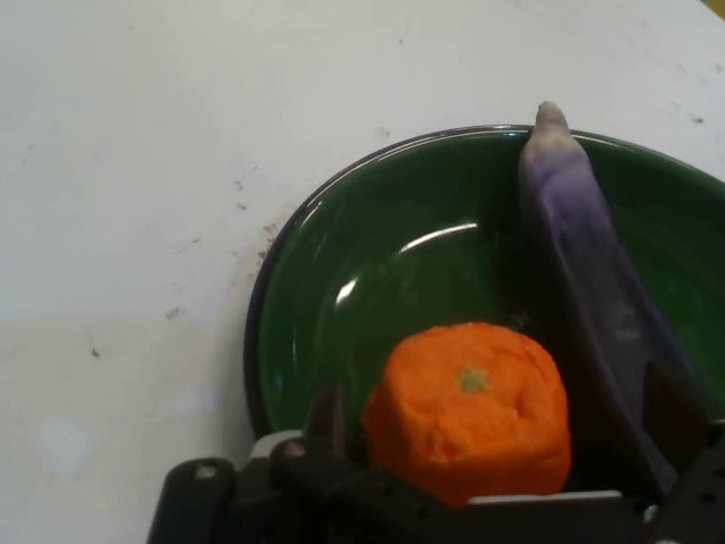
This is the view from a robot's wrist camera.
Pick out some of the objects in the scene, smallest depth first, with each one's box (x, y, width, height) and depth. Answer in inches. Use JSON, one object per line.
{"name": "purple eggplant", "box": [519, 102, 204, 397], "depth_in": 8.4}
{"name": "green bowl", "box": [245, 126, 480, 319], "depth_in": 11.6}

